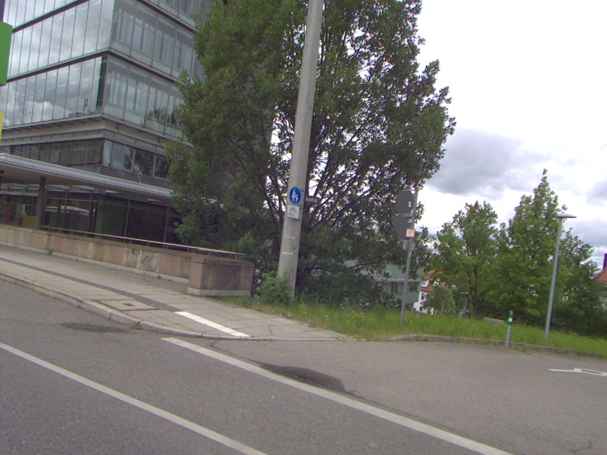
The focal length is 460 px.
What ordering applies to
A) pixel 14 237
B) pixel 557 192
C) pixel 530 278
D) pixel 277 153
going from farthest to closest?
1. pixel 557 192
2. pixel 530 278
3. pixel 14 237
4. pixel 277 153

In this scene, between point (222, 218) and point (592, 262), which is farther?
point (592, 262)

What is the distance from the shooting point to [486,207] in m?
30.3

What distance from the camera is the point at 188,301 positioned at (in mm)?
10137

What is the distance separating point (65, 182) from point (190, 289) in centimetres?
1326

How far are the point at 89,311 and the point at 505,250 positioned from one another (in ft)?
72.3

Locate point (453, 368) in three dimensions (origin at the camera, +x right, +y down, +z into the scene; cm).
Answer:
(249, 228, 779)

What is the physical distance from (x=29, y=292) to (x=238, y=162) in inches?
350

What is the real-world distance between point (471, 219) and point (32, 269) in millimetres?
25651

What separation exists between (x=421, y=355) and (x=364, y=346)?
3.50 ft

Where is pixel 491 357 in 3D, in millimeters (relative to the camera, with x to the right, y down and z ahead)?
(3848, 2583, 9603)

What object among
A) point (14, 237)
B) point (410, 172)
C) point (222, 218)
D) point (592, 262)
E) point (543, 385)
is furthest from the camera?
point (592, 262)

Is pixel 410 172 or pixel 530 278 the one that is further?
pixel 530 278

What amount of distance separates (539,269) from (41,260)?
2244 cm

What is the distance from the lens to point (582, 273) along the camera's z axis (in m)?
30.2

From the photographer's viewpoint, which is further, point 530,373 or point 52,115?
point 52,115

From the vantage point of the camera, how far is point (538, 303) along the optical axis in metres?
24.3

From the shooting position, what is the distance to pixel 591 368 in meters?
11.4

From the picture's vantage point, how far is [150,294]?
10.3 m

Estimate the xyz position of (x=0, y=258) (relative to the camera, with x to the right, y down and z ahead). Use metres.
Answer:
(-9.75, 0.95, 14.41)

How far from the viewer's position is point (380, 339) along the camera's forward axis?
9.54 meters

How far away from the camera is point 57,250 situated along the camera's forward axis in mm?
18093

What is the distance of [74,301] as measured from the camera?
864 cm
